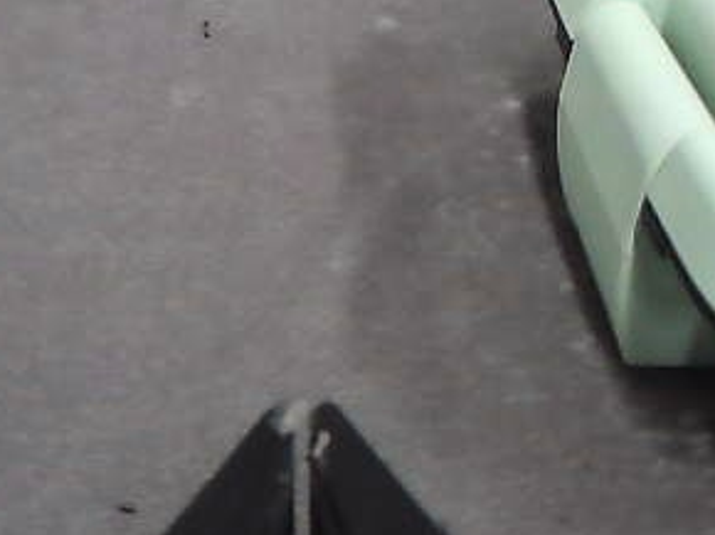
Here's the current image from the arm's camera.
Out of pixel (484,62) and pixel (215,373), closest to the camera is pixel (215,373).
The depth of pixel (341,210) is thirty-five centimetres.
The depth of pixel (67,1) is forty-six centimetres.
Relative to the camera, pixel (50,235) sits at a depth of thirty-three centimetres.
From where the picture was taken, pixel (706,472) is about twenty-eight centimetres away.
